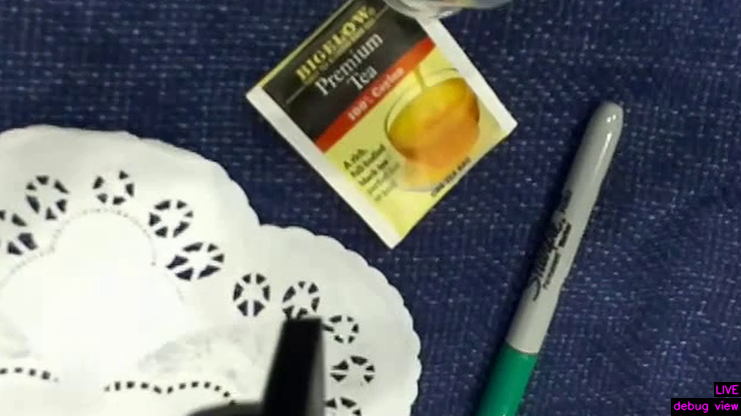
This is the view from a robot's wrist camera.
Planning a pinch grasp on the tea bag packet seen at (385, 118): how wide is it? To fit around the tea bag packet seen at (385, 118), the fingers should spread 61 millimetres.
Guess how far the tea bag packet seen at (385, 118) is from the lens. Looking through the camera, the tea bag packet seen at (385, 118) is about 256 millimetres away.
